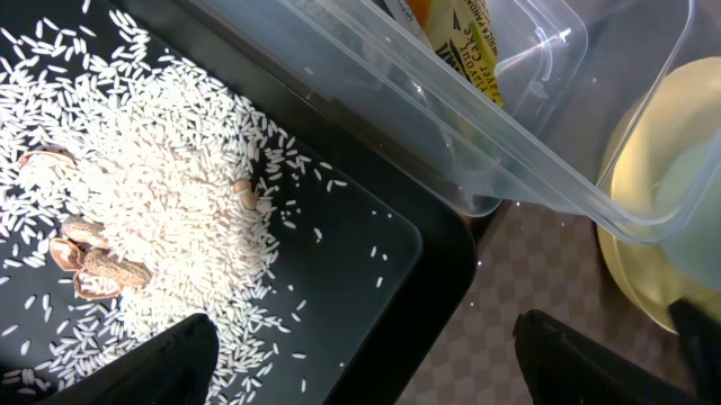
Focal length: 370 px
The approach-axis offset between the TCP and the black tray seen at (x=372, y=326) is 83 mm.
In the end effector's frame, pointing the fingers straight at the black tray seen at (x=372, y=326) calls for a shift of 6 mm right and 80 mm down.
